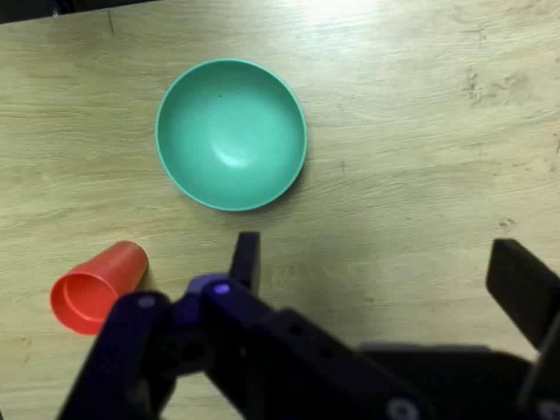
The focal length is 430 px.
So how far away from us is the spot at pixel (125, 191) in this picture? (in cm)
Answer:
The depth is 51.7 centimetres.
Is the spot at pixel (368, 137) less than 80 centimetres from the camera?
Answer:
yes
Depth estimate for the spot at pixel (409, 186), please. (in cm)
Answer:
The camera is 49.6 centimetres from the spot at pixel (409, 186).
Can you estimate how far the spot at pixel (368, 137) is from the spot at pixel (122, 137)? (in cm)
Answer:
I'd say 28.2 centimetres.
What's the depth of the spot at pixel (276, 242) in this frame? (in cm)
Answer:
About 52.6 centimetres.
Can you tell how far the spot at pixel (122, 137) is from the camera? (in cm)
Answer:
Its depth is about 49.7 centimetres.
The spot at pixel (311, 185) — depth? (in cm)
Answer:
50.2 centimetres, roughly.
